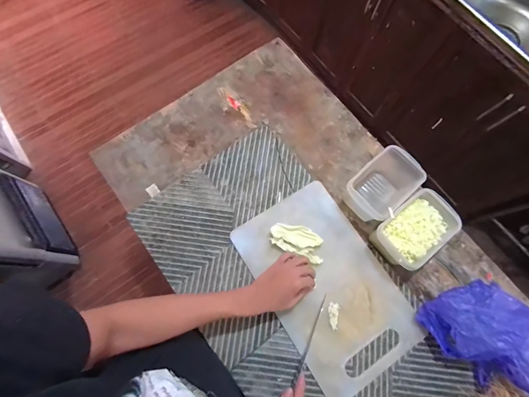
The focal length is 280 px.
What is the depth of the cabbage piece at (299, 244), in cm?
60.2
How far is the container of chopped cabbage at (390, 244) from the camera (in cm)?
58.9
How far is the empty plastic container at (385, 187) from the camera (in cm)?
61.9
